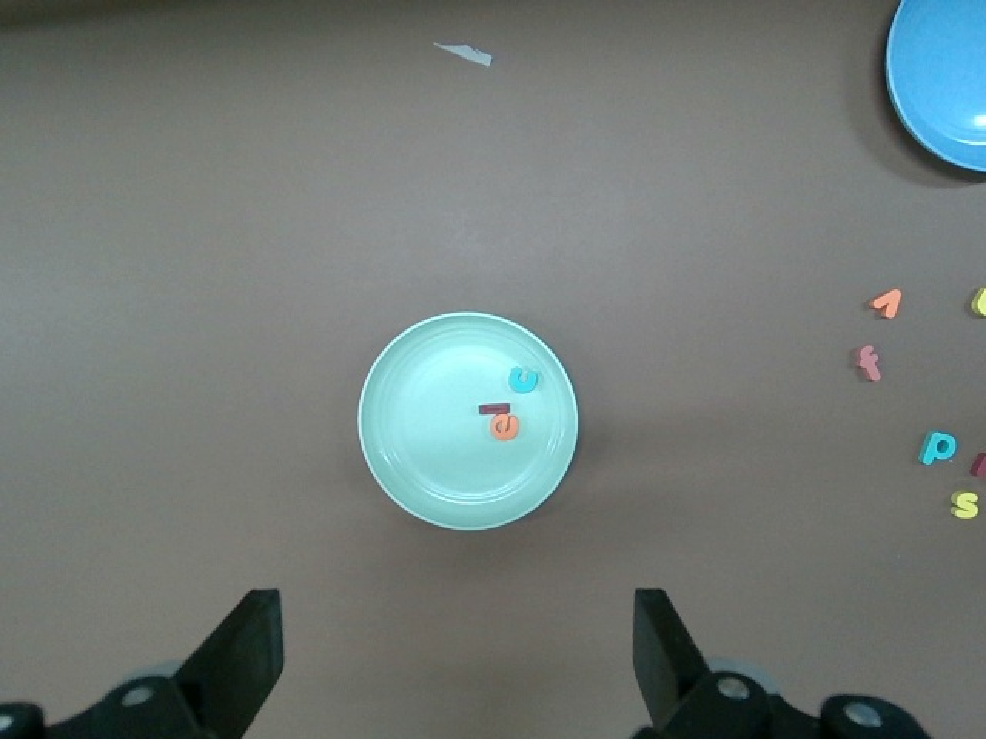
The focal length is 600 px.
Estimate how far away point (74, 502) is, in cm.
58.3
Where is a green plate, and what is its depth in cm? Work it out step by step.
Location: (433, 453)
Opposite edges: (359, 421), (576, 421)
Apparent span = 576 - 359 = 217 px
Actual span: about 19.6 cm
Depth = focal length * actual span / apparent span = 600 * 19.6 / 217 = 54.2 cm
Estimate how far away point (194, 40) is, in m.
0.538
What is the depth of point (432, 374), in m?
0.550
